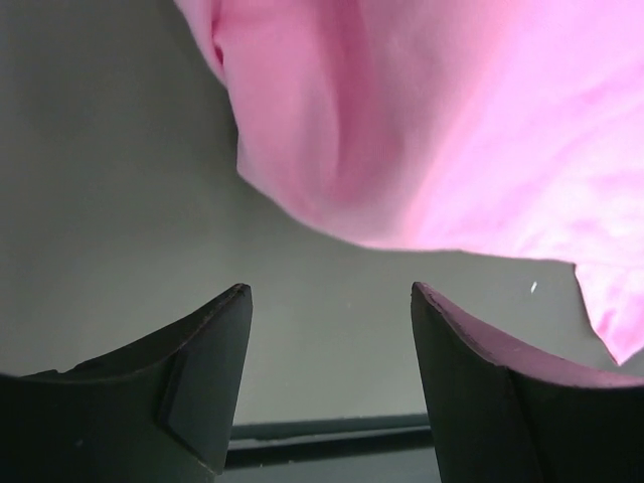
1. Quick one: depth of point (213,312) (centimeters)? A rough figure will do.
About 11cm from the camera.
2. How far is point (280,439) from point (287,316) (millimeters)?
They're about 104mm apart.
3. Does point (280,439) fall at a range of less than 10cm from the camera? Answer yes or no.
no
